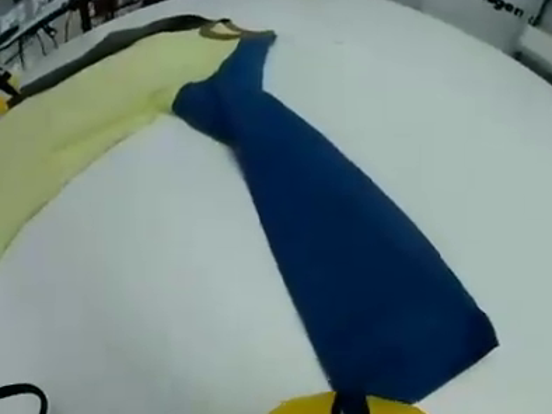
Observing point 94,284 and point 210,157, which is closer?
point 94,284

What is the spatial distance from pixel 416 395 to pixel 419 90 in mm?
310

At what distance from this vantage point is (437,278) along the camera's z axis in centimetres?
14.0

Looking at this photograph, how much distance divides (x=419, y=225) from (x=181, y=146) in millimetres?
179

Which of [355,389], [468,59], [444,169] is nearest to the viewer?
[355,389]

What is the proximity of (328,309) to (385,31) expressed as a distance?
0.527 meters

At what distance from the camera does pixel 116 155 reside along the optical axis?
8.54 inches

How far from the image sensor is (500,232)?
6.59 inches

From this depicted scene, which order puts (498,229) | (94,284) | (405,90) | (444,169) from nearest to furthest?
1. (94,284)
2. (498,229)
3. (444,169)
4. (405,90)

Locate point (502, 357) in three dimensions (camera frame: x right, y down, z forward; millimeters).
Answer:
(121, 79, 111)

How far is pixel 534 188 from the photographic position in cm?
20.2

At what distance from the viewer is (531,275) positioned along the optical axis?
0.143 meters

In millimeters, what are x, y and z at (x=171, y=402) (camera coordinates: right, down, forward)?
(-53, 83, 108)

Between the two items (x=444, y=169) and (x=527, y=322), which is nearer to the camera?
(x=527, y=322)

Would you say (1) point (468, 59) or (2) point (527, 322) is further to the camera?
(1) point (468, 59)

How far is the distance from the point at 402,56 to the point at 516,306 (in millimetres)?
371

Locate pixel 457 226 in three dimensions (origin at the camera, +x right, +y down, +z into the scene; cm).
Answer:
(11.8, 1.0, 17.0)

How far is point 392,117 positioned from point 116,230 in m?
0.239

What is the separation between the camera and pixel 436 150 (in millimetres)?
222

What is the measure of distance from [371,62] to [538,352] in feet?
1.175

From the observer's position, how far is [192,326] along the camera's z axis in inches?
5.19

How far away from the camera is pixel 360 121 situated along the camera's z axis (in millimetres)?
240

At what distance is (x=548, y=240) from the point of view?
0.163 meters
